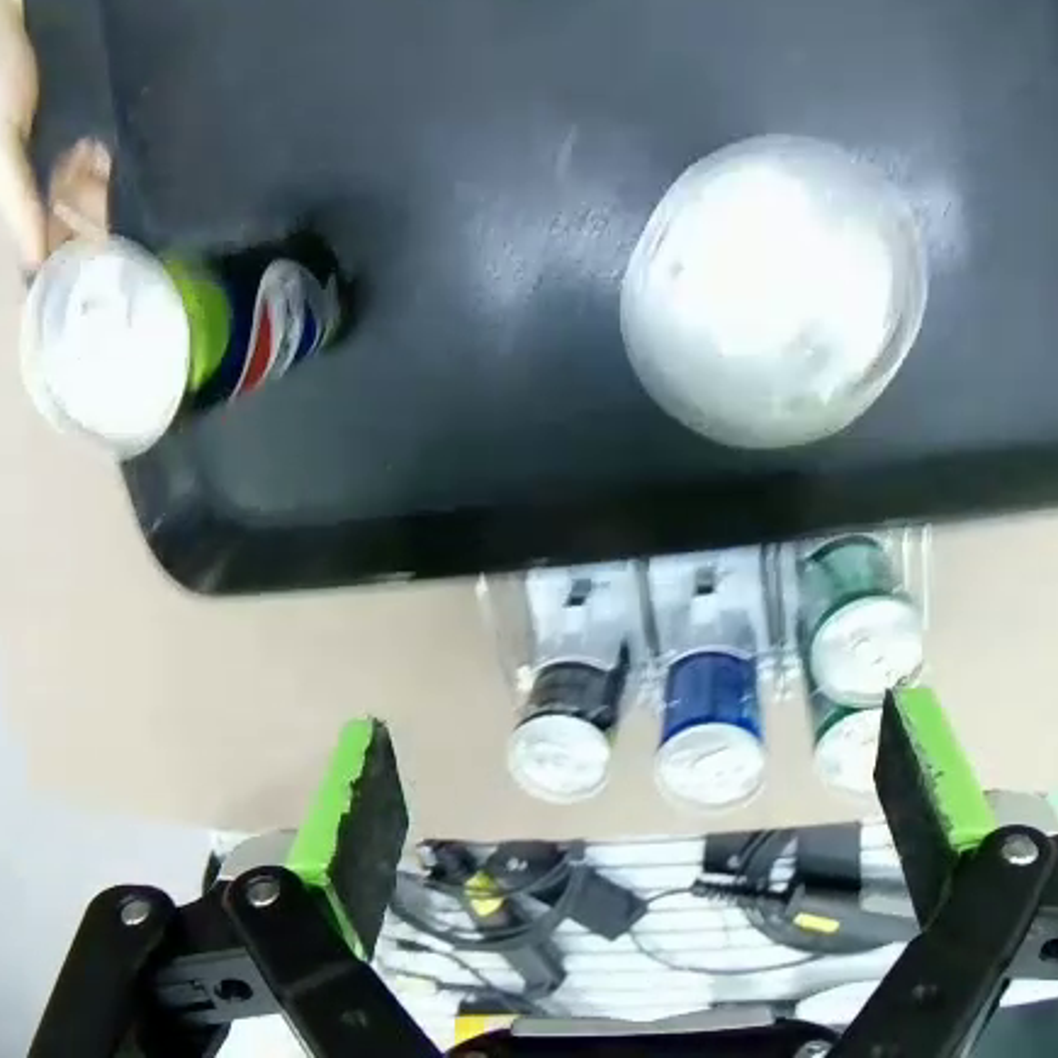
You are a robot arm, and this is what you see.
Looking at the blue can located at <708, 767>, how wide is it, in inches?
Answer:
Approximately 1.8 in
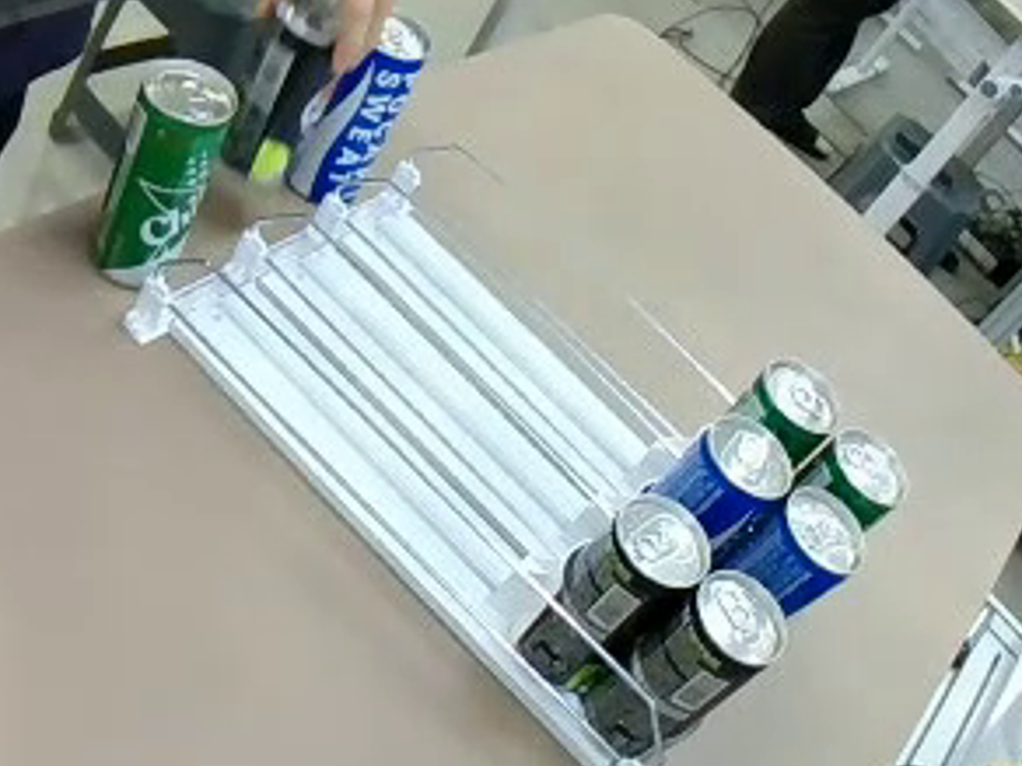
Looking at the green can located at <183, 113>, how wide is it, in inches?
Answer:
Approximately 1.9 in
